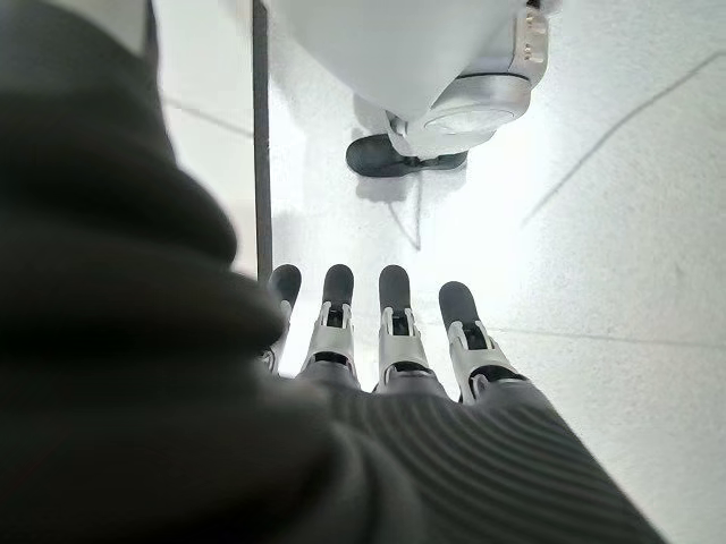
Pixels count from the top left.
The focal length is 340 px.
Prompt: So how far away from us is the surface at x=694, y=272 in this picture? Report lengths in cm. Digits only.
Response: 45.4

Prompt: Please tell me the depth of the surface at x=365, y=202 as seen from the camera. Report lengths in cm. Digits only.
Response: 58.4

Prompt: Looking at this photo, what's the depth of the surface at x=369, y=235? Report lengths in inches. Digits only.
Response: 23.3

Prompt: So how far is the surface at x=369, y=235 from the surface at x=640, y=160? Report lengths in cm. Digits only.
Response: 39.4

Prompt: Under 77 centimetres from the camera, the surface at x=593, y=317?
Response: Yes.

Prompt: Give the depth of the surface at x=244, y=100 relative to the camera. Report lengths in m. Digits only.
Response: 0.495

